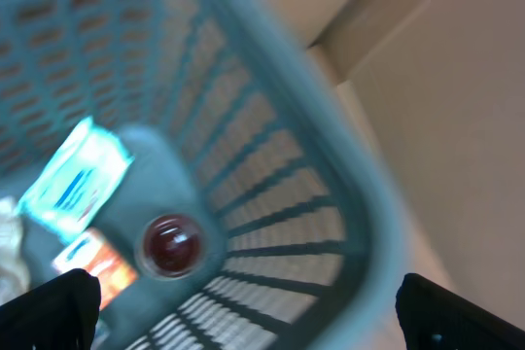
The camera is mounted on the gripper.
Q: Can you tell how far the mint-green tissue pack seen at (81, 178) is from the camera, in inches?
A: The mint-green tissue pack seen at (81, 178) sits about 13.6 inches away.
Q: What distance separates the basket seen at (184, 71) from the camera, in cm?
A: Around 30.3 centimetres.
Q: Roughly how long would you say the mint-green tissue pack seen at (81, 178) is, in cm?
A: Probably 12.3 centimetres.
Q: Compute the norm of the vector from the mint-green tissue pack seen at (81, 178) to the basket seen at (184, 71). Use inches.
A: Best guess: 6.5 inches.
